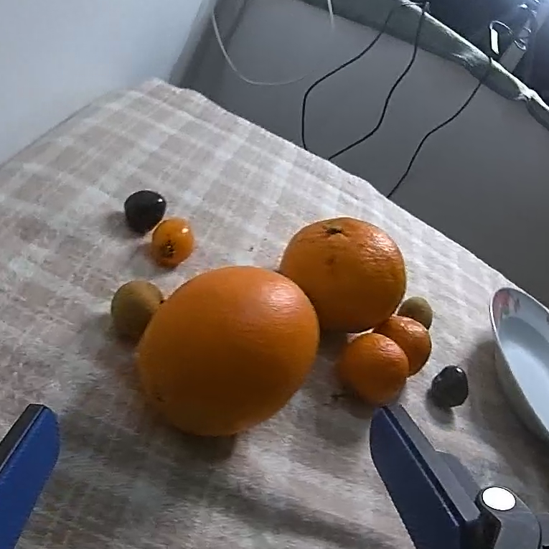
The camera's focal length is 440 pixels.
Does a 0.1 m opening suffice to grasp the large orange at 225,350 across its width? Reply YES or NO.
YES
How far from the camera would you say the large orange at 225,350 is in m?
approximately 0.148 m
